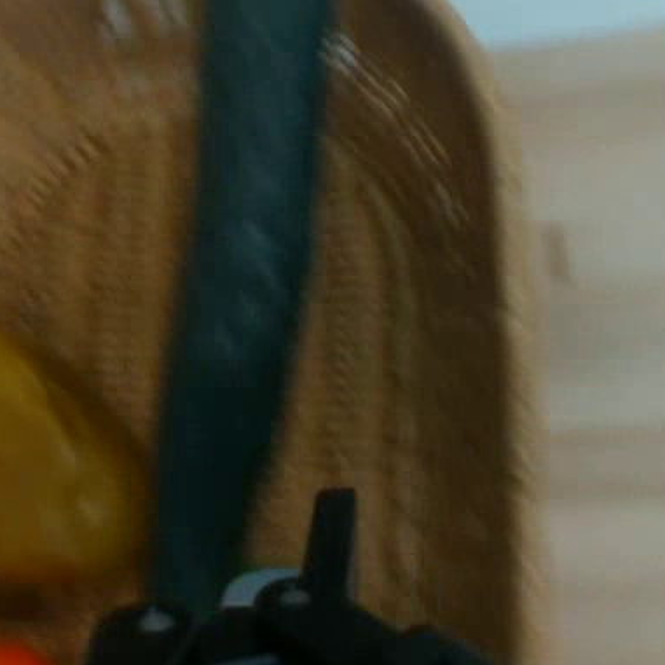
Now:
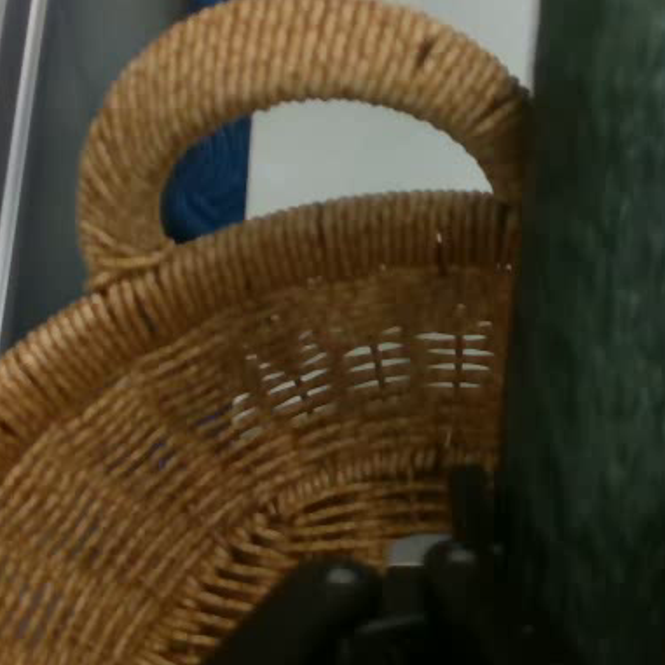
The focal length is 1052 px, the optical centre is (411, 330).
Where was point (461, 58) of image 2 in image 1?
out of view
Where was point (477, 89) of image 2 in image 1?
out of view
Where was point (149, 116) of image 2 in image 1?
out of view
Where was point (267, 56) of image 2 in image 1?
out of view
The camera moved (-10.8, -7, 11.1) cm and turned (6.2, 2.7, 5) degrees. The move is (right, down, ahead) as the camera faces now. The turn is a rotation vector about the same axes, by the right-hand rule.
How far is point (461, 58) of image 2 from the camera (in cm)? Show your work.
In image 1: out of view, so can't triangulate
Estimated depth ≈ 20.5 cm
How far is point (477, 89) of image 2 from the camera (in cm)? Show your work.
In image 1: out of view, so can't triangulate
Estimated depth ≈ 20.7 cm
